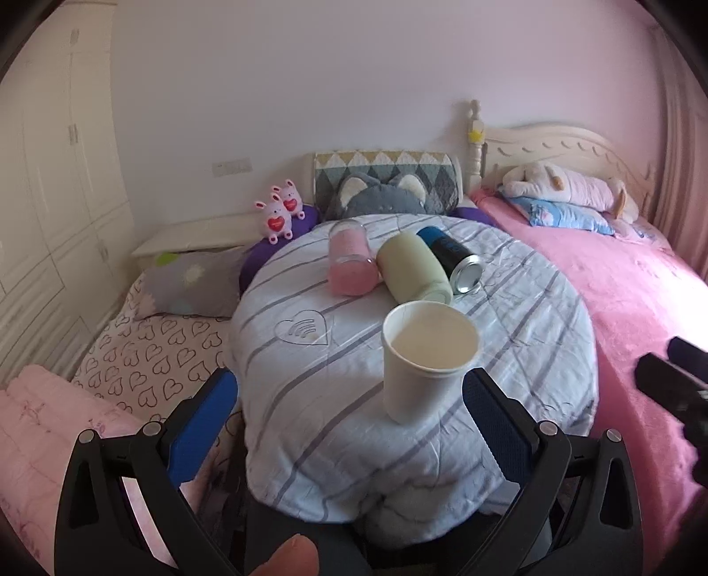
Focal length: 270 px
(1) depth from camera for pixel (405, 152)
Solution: 118.1 cm or so.
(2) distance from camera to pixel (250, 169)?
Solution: Approximately 135.5 cm.
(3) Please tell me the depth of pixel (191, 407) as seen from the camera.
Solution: Around 7.9 cm.
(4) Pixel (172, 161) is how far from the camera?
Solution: Estimated at 130.5 cm.
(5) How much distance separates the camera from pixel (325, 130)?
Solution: Depth: 121.5 cm.
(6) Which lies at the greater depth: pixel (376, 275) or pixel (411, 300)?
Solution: Pixel (376, 275) sits farther back.
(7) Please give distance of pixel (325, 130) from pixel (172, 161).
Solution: That's roughly 99.0 cm.
